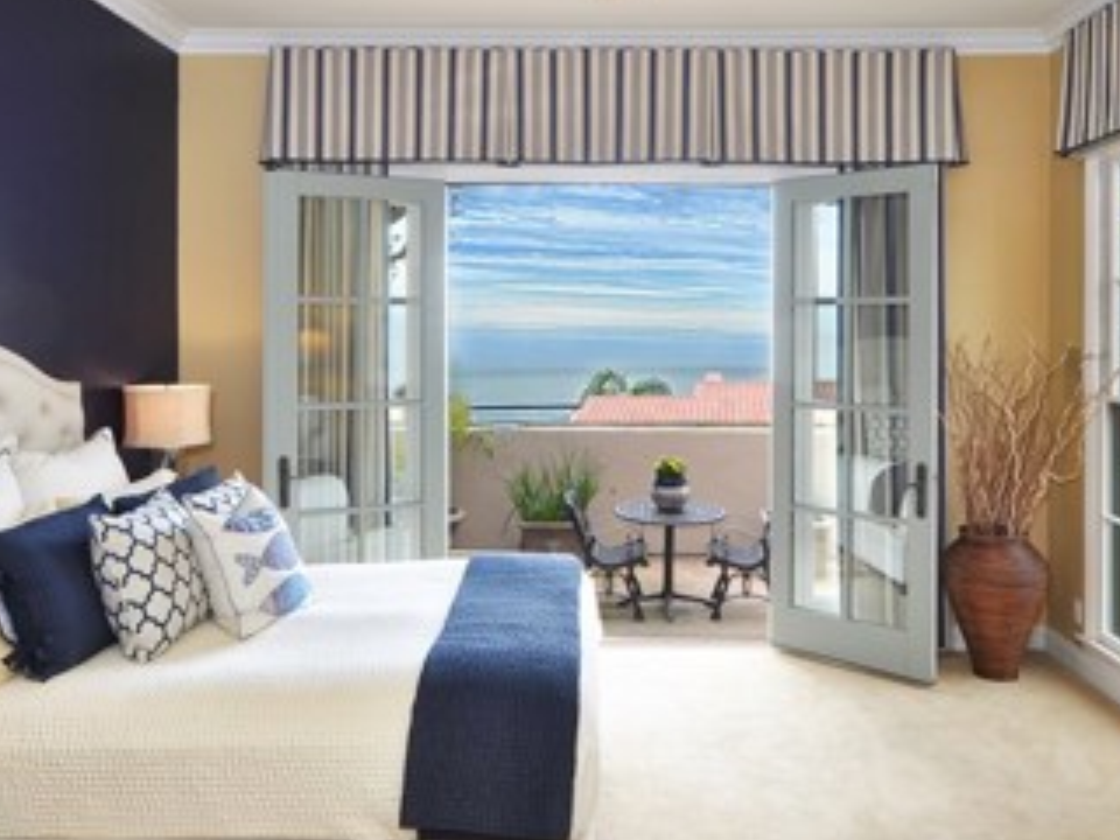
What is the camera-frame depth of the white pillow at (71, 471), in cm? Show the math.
Opposite edges: (20, 487), (123, 462)
Physical size across the line of sight ≈ 31.1 cm
Size in pixels = sqrt((123 - 20)^2 + (487 - 462)^2) = 106 px
Focal length ≈ 1080 px
Distance from the camera = focal length * physical size / size in pixels = 1080 * 31.1 / 106 = 316.9 cm
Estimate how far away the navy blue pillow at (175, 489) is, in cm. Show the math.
Opposite edges: (110, 508), (221, 474)
Physical size across the line of sight ≈ 35.2 cm
Size in pixels = sqrt((221 - 110)^2 + (508 - 474)^2) = 116 px
Distance from the camera = focal length * physical size / size in pixels = 1080 * 35.2 / 116 = 327.7 cm
